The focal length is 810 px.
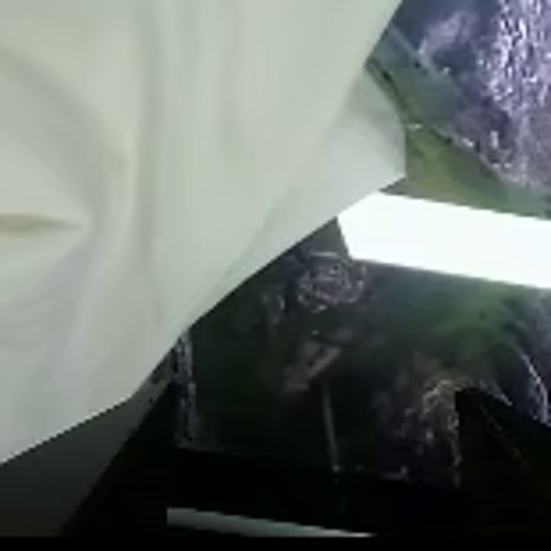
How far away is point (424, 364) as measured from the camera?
15.31 inches

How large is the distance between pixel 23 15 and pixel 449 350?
9.25 inches

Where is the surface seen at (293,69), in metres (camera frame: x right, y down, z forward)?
(0.007, -0.079, 0.314)

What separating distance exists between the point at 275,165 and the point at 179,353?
0.110 m

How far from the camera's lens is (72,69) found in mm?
314

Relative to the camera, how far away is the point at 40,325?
0.358 metres

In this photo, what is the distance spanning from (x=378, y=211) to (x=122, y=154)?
0.111 m

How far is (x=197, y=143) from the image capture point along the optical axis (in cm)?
32.5

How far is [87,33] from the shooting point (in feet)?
1.014

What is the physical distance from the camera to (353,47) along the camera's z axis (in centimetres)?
31.3

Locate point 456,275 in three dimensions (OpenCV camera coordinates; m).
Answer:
(0.081, 0.000, 0.367)

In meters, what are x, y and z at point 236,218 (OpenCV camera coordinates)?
(-0.016, -0.024, 0.337)

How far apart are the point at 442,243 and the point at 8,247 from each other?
187 mm

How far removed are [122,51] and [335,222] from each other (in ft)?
0.375

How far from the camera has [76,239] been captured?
340 mm

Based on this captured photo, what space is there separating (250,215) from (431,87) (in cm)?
8.9

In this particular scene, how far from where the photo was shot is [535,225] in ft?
1.168

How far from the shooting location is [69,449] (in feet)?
0.437
